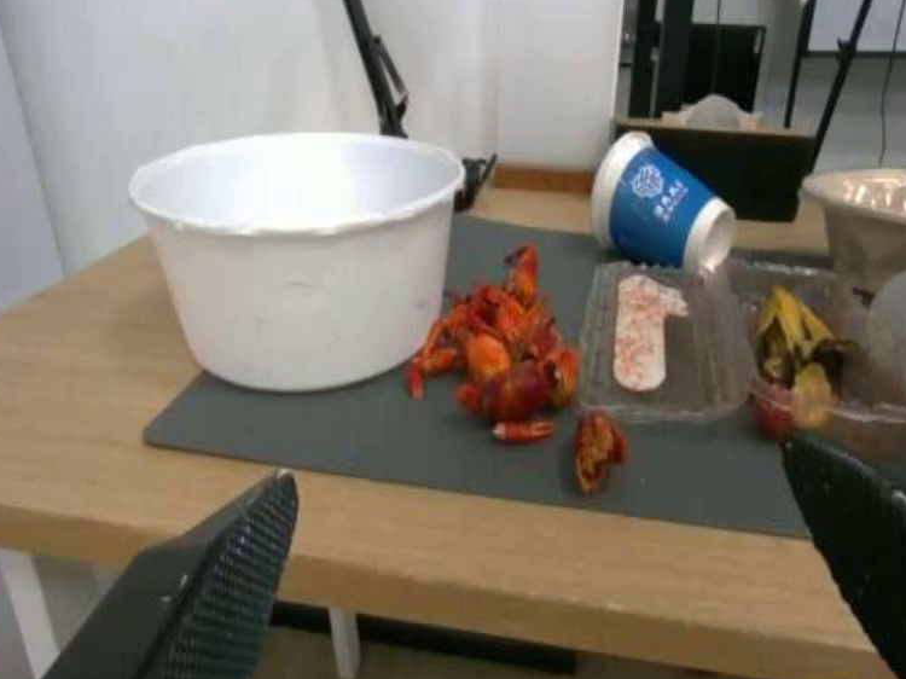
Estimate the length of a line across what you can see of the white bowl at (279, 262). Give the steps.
Physical size ≈ 16.7 cm
Edges: (158, 262), (446, 262)
Size in the image = 446 - 158 = 288 px
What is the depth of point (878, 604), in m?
0.09
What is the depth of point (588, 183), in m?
0.73
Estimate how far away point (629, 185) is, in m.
0.51
